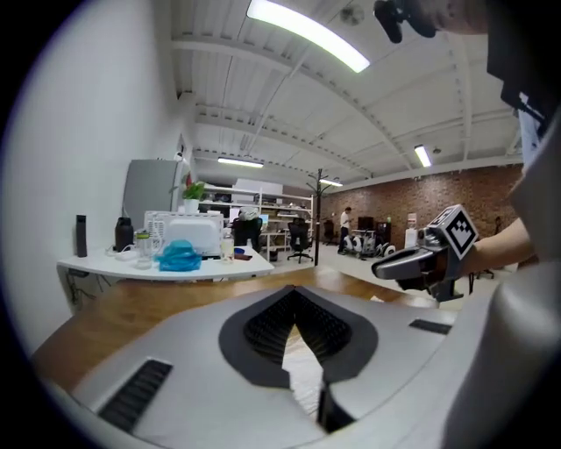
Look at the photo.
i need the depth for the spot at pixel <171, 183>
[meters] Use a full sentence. The z-distance from the camera to the spot at pixel <171, 183> is 0.86 m.
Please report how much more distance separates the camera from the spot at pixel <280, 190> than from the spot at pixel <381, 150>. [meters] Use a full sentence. From the viewpoint, the spot at pixel <280, 190> is farther than the spot at pixel <381, 150> by approximately 1.94 m.
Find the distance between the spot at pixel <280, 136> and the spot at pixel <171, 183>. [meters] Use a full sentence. Measured point to point, the spot at pixel <280, 136> and the spot at pixel <171, 183> are 2.30 m apart.
